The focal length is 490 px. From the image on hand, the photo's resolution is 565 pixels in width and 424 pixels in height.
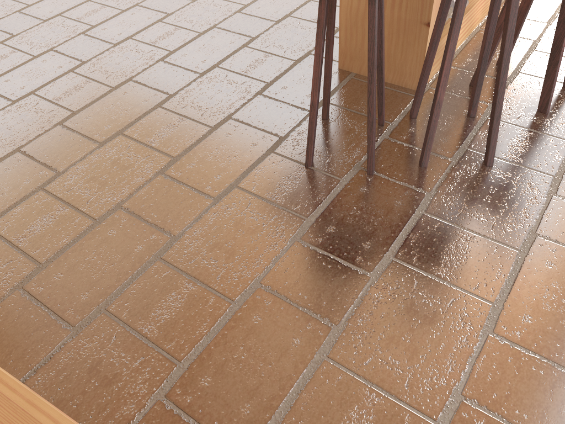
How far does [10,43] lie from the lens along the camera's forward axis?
3564mm

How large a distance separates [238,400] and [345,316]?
49 cm

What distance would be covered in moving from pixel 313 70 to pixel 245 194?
2.09 feet

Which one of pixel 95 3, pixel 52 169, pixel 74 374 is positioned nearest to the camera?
pixel 74 374

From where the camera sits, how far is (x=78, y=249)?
213 centimetres

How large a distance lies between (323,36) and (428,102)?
98cm

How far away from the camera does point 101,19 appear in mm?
3760

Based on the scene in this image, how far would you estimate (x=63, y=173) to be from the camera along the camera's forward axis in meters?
2.49

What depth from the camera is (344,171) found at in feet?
7.76

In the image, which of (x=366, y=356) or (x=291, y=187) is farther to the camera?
(x=291, y=187)

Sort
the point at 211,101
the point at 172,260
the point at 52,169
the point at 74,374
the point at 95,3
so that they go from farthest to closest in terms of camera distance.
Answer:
the point at 95,3, the point at 211,101, the point at 52,169, the point at 172,260, the point at 74,374

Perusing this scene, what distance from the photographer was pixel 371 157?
227 centimetres

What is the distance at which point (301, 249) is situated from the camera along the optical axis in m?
2.04

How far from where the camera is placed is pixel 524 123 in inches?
99.7

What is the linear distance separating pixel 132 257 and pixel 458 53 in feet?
7.62

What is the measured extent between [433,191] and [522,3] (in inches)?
49.2

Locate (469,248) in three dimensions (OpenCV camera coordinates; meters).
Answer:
(0.76, 0.15, 1.99)

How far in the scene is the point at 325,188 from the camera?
229 cm

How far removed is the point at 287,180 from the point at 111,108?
49.2 inches

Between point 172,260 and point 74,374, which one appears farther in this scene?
point 172,260

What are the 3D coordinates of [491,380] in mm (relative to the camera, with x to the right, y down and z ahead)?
(685, 553, 1605)

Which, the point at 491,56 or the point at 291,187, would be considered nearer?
the point at 291,187

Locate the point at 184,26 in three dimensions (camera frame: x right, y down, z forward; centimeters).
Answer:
(-72, -136, 358)
